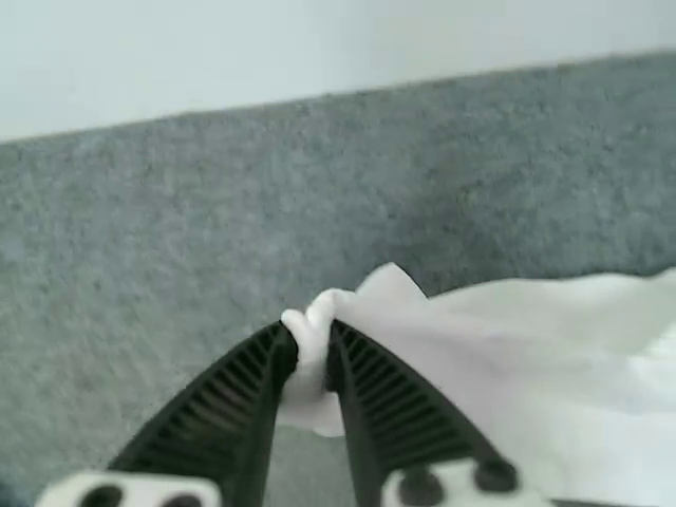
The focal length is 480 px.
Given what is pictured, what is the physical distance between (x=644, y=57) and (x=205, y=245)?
13.41 inches

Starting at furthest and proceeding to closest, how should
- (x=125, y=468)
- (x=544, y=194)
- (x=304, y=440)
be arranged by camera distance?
(x=544, y=194) > (x=304, y=440) > (x=125, y=468)

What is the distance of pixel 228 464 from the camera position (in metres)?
0.082

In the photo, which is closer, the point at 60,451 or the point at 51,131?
the point at 60,451

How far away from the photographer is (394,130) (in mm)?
338

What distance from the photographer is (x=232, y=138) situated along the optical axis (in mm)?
344

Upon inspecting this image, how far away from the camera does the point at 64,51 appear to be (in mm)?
290

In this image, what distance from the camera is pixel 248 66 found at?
0.320 meters

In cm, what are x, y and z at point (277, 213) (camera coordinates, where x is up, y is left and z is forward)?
(2.8, 4.0, 32.3)

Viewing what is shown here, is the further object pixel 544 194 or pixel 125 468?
pixel 544 194

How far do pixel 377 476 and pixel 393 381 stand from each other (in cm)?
2.7

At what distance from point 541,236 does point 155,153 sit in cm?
27.1

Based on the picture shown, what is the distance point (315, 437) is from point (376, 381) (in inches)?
7.35

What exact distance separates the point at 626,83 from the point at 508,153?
0.103 m

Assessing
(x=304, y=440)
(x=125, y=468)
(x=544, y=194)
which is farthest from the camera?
(x=544, y=194)

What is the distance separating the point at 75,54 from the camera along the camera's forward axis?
294 mm

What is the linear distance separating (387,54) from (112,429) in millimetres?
295

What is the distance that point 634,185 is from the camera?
1.032 ft

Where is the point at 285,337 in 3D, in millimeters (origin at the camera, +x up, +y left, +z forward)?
(-21, 13, 124)

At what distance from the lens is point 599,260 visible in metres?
0.300

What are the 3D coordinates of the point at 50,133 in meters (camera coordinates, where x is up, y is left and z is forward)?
(0.090, 0.212, 0.354)

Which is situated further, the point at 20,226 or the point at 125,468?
the point at 20,226

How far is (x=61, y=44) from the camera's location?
0.285 m
